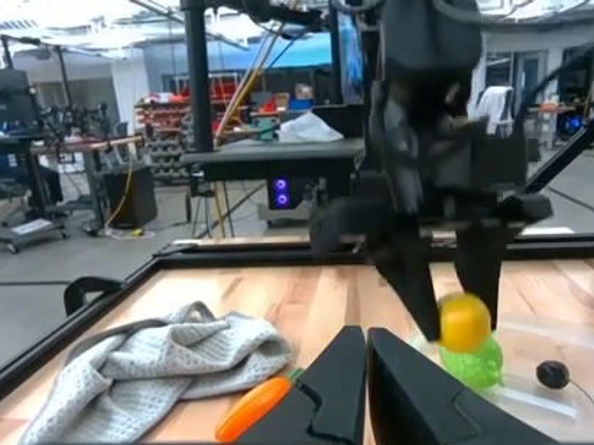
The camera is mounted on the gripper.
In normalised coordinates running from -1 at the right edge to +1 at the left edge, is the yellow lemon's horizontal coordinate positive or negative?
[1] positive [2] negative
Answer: 2
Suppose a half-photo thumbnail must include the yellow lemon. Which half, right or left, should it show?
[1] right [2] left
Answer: 1
